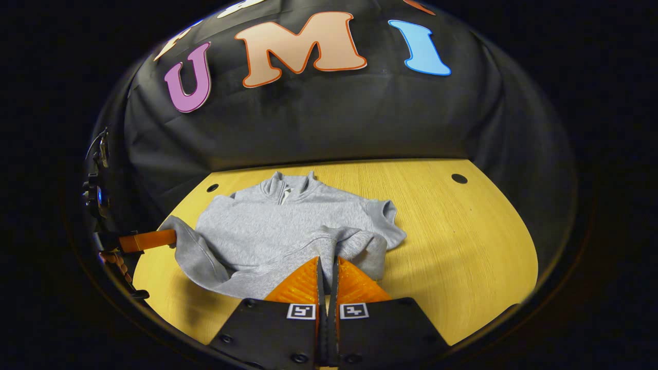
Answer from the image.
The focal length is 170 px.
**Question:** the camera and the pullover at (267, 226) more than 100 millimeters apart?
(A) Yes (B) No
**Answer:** (A) Yes

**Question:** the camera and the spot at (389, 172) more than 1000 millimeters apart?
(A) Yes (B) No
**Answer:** (B) No

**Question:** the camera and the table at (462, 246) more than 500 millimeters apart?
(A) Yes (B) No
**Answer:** (B) No

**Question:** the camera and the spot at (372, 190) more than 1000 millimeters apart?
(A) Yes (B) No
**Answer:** (B) No

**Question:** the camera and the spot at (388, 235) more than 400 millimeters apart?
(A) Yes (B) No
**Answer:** (B) No

